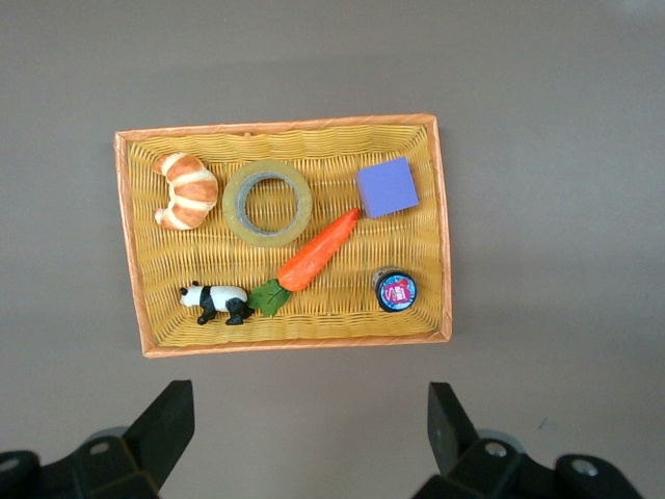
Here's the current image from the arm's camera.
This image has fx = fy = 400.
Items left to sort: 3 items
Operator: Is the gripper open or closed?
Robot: Wide open
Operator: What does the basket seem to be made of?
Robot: It seems to be made of woven wicker or a similar woven material.
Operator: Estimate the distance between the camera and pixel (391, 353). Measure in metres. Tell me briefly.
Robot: Estimated at 0.574 meters.
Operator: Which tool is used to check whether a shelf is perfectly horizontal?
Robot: A spirit level
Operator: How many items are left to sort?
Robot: There are 3 items left to sort.
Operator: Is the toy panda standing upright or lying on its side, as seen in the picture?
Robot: Lying on its side
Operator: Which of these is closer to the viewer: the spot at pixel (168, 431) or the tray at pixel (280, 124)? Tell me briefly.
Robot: That would be the spot at pixel (168, 431).
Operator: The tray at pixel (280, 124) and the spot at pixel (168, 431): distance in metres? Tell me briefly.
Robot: About 0.419 meters.
